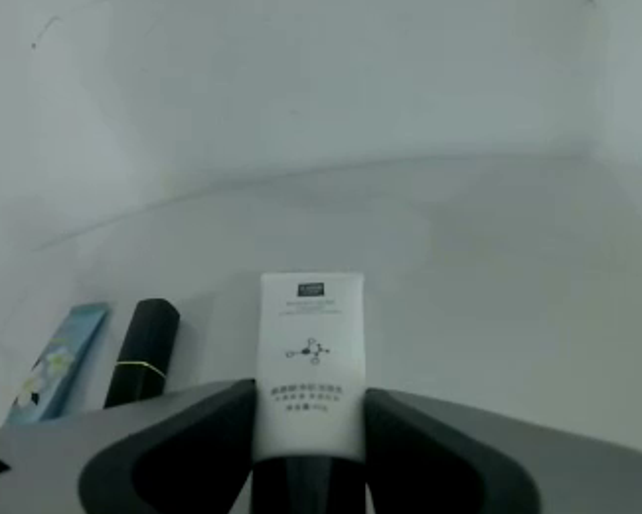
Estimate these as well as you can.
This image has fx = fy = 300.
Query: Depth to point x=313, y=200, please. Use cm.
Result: 20.7
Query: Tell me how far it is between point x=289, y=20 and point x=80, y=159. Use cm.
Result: 22.9
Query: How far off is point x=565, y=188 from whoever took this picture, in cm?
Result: 17.3
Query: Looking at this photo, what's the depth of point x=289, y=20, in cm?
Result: 15.9
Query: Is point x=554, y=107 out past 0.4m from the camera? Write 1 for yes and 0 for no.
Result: 0
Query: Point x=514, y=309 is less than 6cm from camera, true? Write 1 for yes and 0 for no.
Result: 0
